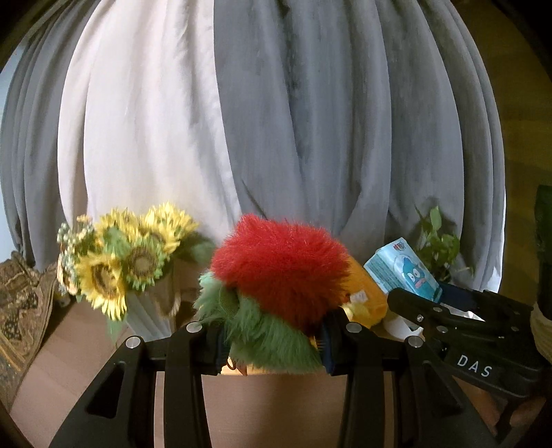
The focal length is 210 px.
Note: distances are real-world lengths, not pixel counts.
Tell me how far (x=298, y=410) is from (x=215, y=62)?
0.675 meters

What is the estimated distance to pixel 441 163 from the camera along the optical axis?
32.0cm

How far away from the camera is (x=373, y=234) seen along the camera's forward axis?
40.6 centimetres

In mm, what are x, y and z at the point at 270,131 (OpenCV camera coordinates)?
(-6, -181, 343)

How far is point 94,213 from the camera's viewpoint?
355mm

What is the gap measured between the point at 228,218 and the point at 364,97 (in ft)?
1.198

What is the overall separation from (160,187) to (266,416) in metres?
0.464

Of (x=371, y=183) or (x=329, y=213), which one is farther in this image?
(x=329, y=213)

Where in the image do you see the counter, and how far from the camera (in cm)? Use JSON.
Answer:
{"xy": [272, 406], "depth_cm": 24.6}

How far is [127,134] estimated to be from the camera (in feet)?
1.052

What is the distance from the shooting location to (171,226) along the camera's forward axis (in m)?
0.318

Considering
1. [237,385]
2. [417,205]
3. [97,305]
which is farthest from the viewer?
[417,205]

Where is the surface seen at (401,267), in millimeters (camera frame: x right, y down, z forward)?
(96, 25, 138)

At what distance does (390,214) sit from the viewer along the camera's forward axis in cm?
47.0

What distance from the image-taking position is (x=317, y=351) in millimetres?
81

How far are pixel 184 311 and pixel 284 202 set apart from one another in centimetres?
34.4

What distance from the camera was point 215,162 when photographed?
0.416 meters

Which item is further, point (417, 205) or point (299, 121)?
point (417, 205)
